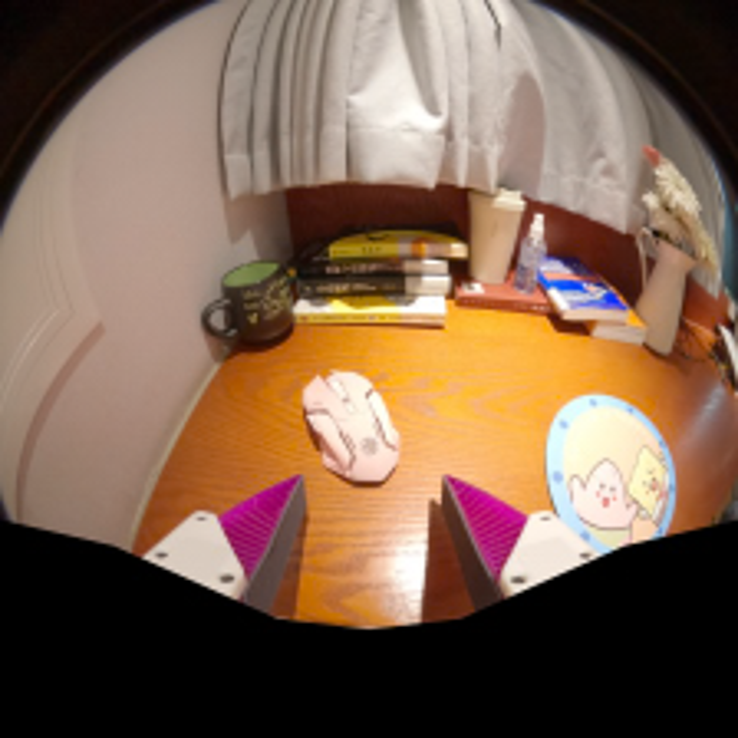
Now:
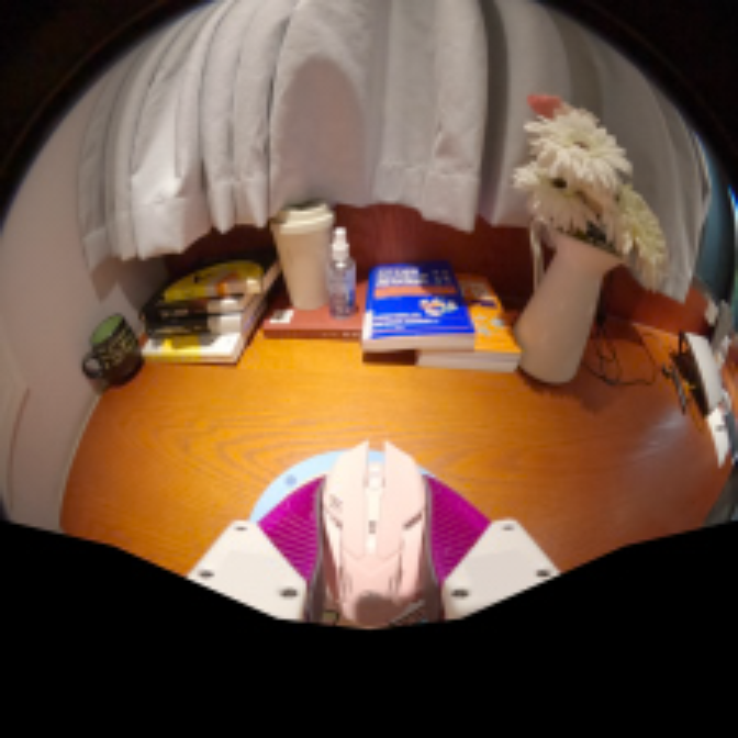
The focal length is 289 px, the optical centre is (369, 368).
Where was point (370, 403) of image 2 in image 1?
[579, 362]
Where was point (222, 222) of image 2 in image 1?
[462, 176]
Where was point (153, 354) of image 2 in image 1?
[316, 313]
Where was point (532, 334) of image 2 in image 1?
[651, 315]
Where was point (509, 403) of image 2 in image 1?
[647, 366]
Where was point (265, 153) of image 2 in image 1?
[499, 131]
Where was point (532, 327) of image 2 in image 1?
[651, 310]
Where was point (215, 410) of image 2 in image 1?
[445, 369]
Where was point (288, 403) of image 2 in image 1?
[518, 361]
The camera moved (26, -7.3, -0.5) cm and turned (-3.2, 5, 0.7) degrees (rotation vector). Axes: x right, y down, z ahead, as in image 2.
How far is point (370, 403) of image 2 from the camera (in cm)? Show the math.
Match in image 1: (579, 362)
Lens distortion: too large to triangulate
Depth ≈ 35.0 cm
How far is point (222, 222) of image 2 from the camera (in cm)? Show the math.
Match in image 1: (462, 176)
Lens distortion: too large to triangulate
Depth ≈ 28.0 cm
